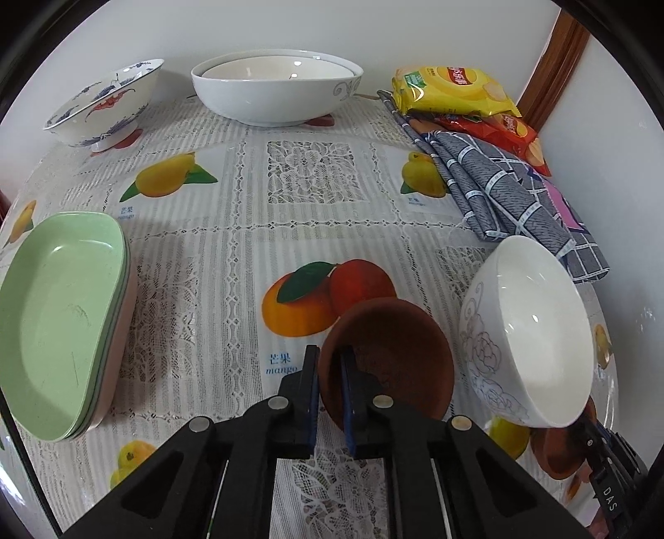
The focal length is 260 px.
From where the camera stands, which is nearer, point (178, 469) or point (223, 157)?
point (178, 469)

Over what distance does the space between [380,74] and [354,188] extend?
0.985ft

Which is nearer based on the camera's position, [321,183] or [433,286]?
[433,286]

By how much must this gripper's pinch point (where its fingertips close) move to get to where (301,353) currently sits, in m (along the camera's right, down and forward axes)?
(-0.014, 0.000, 0.004)

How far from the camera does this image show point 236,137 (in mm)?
214

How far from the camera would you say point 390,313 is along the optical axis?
0.393 ft

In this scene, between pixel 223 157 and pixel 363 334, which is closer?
pixel 363 334

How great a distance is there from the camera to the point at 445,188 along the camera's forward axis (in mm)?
229

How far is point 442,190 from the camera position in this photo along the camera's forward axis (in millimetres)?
227

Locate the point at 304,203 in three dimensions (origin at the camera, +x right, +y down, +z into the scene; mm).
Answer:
(-17, -63, 182)

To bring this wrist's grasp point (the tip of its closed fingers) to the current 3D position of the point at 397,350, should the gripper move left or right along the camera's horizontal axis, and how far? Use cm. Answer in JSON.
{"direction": "right", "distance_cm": 3.8}

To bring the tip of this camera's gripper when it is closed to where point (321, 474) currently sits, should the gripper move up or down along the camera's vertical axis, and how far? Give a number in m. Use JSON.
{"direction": "down", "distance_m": 0.061}

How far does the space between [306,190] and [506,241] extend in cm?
14.7

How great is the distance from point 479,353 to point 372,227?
116mm

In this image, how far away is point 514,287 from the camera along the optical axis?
0.143 m

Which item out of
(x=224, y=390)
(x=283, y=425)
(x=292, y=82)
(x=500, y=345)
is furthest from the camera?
(x=292, y=82)

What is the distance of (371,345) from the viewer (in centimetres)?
13.5

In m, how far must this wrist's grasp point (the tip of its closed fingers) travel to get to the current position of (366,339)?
0.022

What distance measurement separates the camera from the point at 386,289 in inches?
6.34

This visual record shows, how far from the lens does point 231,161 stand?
0.623ft

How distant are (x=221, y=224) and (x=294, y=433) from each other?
0.471ft

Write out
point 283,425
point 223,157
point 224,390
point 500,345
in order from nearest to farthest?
1. point 283,425
2. point 500,345
3. point 224,390
4. point 223,157

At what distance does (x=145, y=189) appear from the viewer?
0.525 ft

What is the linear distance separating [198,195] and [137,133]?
0.190 meters

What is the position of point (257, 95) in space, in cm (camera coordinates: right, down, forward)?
(-6.2, -16.9, 16.9)

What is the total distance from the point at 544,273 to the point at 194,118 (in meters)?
0.387

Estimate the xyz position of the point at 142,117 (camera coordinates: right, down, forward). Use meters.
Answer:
(-0.266, -0.246, 0.228)
